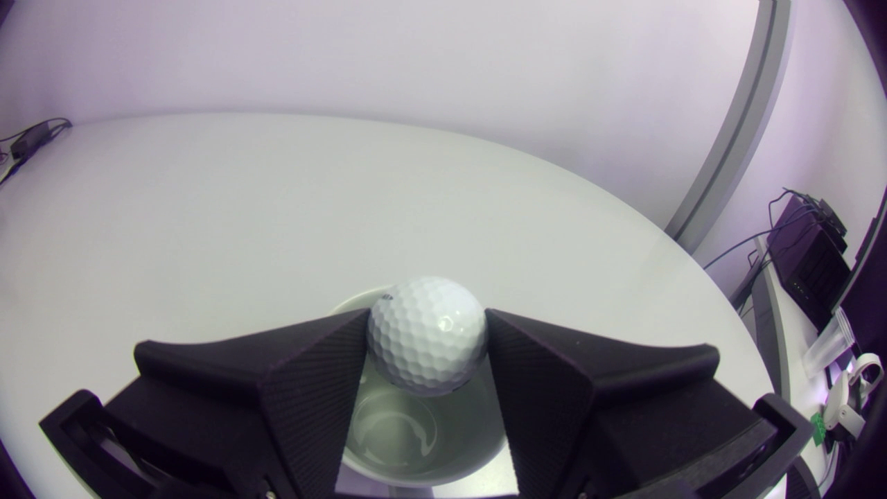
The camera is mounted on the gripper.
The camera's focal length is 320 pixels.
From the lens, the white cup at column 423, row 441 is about 16 cm away.
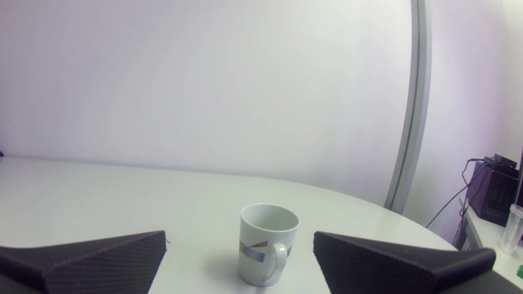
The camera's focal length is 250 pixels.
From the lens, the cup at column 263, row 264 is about 30 cm away.
